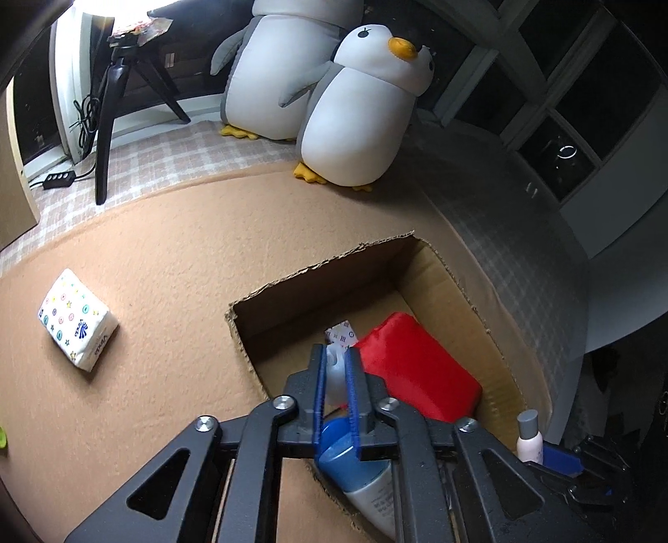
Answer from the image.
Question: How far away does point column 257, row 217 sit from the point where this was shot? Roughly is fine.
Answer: 0.24m

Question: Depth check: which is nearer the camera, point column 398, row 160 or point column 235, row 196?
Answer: point column 235, row 196

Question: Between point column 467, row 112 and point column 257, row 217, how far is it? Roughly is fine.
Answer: 0.93m

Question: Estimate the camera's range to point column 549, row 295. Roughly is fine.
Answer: 0.40m

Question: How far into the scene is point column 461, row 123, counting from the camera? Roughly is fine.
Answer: 0.72m

